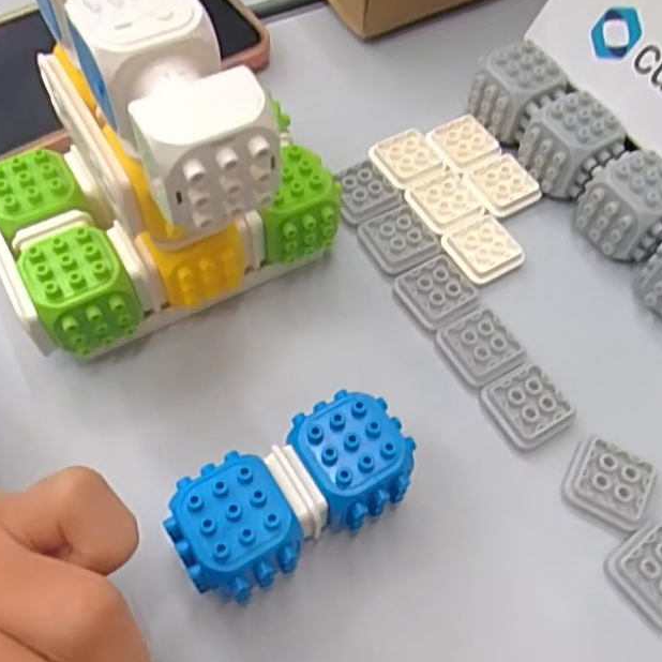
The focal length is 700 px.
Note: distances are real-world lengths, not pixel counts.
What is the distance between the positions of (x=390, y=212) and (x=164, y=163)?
0.149 meters

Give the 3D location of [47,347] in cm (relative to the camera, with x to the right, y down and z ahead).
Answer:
(-9.7, 0.6, 24.0)

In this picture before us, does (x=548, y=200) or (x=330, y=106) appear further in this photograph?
(x=330, y=106)

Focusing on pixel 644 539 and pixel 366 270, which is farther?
pixel 366 270

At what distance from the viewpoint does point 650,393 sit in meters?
0.263

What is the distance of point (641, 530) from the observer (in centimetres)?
22.8

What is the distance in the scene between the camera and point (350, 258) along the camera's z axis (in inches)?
11.36

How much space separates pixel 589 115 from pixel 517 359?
112 mm

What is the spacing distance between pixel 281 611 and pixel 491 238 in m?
0.166

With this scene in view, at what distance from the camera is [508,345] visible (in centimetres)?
26.2

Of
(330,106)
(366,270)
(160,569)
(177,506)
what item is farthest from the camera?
(330,106)

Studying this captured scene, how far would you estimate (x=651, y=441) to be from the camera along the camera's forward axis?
0.253 meters

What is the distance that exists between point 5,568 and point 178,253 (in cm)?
11.7

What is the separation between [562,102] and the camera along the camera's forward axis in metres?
0.293

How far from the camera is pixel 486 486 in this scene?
238mm

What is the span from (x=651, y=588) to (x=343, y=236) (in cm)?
17.3

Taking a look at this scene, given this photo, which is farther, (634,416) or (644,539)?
(634,416)

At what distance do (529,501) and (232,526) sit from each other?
10.4 cm

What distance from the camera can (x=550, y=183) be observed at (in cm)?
29.9

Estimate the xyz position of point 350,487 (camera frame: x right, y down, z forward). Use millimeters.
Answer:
(6, 46, 205)

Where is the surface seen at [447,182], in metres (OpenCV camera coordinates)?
(0.050, -0.064, 0.301)

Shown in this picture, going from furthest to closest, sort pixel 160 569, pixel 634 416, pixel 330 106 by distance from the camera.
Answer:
pixel 330 106, pixel 634 416, pixel 160 569

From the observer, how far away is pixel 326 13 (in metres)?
0.370
